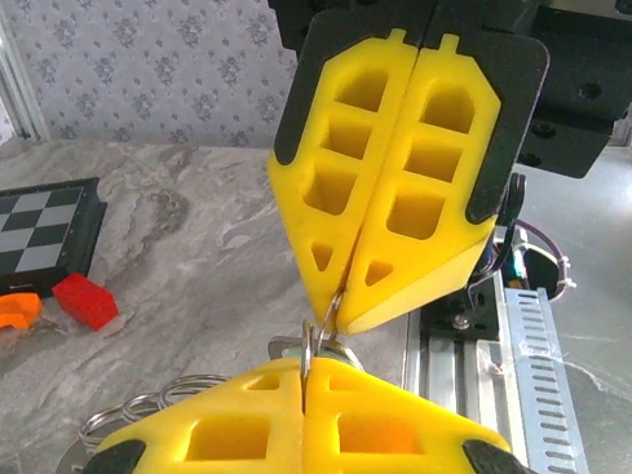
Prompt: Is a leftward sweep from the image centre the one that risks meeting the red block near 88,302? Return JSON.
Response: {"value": "yes"}

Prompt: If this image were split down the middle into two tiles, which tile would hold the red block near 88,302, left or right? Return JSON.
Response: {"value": "left"}

